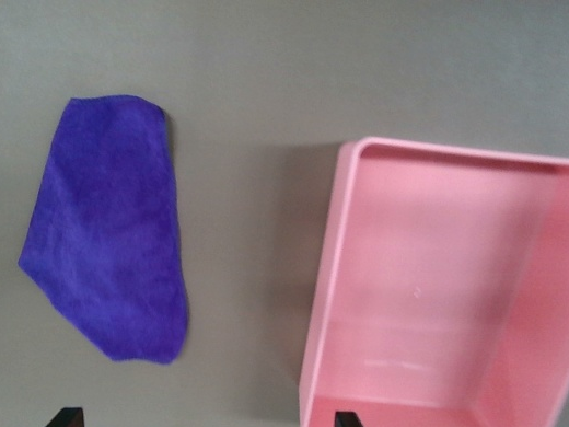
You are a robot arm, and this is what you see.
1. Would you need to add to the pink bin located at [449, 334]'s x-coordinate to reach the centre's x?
no
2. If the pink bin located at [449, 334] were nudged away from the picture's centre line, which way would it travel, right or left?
right
